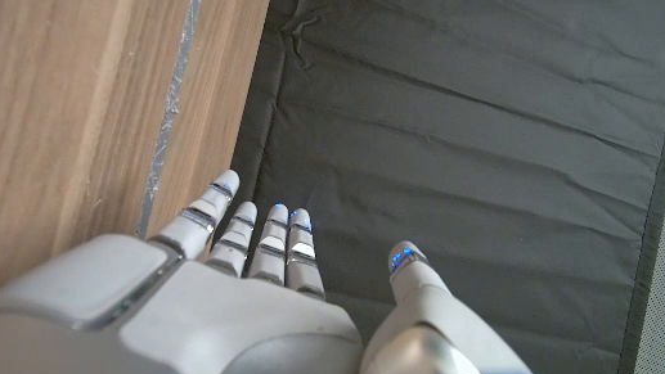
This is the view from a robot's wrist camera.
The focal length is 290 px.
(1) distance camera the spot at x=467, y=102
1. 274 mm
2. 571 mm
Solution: 2. 571 mm
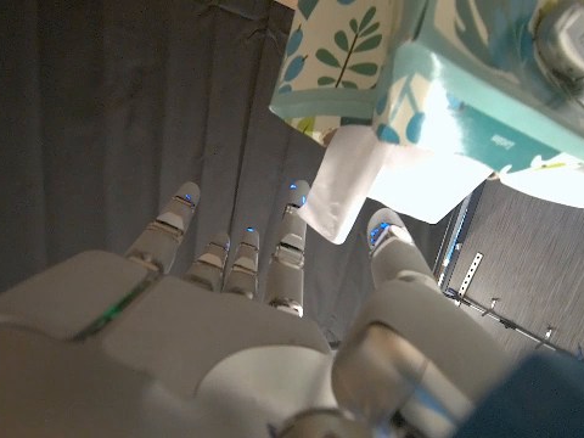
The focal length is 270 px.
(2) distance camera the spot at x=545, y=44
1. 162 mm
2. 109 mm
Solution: 2. 109 mm
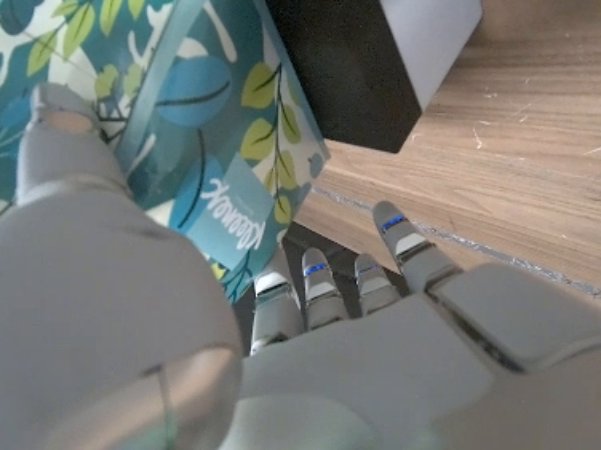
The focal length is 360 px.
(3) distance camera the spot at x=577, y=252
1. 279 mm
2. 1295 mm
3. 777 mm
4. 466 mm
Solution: 1. 279 mm
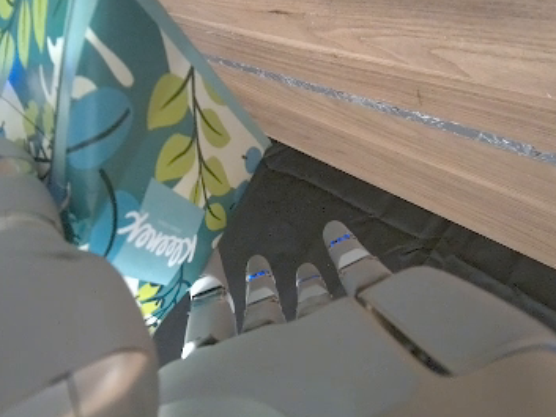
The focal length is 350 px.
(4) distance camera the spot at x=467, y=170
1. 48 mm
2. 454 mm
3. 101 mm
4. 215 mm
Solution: 2. 454 mm
